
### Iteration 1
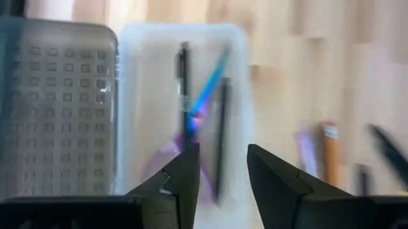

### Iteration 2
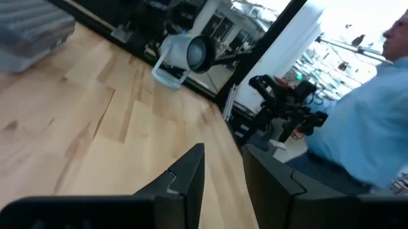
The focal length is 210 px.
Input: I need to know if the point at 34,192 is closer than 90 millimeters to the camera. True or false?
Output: false
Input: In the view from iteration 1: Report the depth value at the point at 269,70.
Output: 245 millimeters
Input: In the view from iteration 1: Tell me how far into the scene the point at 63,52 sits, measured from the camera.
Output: 230 millimeters
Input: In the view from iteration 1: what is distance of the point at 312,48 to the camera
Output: 249 millimeters
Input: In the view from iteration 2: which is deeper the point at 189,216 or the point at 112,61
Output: the point at 112,61
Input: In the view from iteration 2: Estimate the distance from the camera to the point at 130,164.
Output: 308 millimeters
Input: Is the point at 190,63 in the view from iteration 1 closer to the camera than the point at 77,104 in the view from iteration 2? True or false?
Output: true
